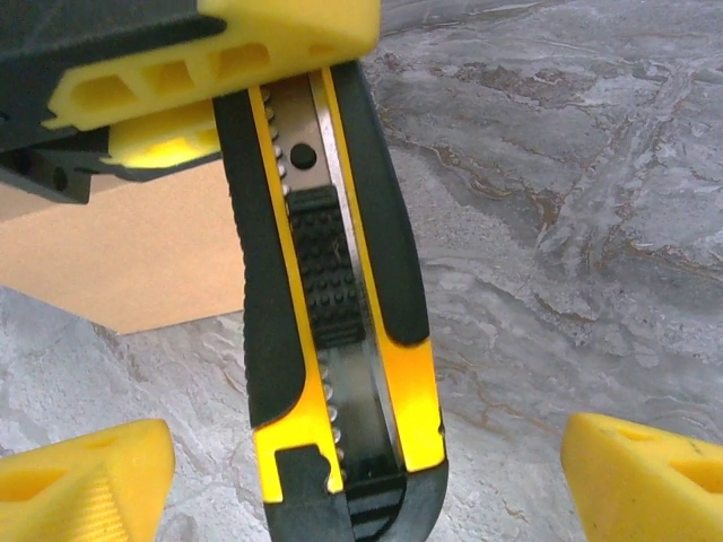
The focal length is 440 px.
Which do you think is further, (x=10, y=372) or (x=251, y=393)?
(x=10, y=372)

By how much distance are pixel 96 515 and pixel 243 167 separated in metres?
0.07

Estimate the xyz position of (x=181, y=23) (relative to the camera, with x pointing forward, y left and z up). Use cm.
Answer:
(6.5, 2.7, 3.7)

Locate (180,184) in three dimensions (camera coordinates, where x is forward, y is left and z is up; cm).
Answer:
(22.6, 9.4, 4.5)

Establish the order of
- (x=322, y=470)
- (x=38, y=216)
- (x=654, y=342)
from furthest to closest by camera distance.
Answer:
(x=654, y=342)
(x=38, y=216)
(x=322, y=470)

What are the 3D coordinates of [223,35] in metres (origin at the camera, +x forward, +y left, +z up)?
(0.071, 0.023, 0.038)

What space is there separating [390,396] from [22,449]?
17.19 inches

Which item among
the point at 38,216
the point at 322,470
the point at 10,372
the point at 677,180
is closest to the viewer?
the point at 322,470

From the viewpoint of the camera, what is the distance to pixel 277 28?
0.07 m

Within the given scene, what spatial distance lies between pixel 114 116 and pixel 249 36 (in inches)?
1.23

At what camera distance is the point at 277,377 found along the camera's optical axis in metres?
0.08

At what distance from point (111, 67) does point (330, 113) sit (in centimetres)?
4.0

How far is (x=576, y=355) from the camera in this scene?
0.893 ft

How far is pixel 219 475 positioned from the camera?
31.0cm

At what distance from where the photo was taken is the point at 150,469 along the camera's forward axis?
8.7 centimetres

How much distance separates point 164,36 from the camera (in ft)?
0.22

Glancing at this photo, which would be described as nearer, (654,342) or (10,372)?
(654,342)

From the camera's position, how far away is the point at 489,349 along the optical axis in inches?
11.46

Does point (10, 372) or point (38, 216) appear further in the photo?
point (10, 372)

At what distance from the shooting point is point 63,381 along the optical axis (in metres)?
0.40

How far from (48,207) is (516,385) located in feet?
0.95

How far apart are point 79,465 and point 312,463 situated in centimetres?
3.9

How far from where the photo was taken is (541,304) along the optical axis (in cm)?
29.4
